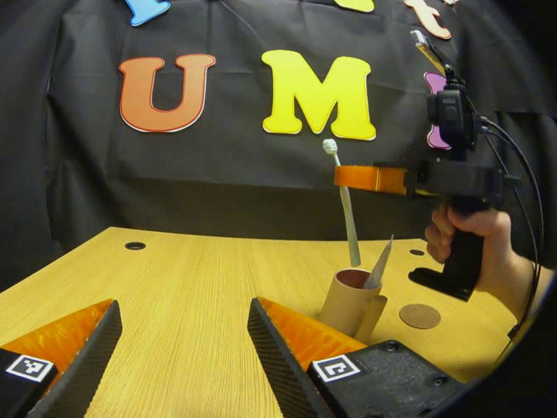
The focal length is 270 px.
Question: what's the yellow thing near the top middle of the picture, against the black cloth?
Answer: a letter m

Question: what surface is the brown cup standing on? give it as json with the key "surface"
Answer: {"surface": "light wooden table"}

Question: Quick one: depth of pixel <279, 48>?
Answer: 26.7 in

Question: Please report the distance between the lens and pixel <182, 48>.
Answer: 25.5 in

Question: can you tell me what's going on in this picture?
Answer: a hand on the right holds a black gripper with orange fingers by a toothbrush above a brown cup, with another gripper's fingers in the foreground and colorful letters on a black cloth behind.

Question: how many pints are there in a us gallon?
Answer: 8 pints

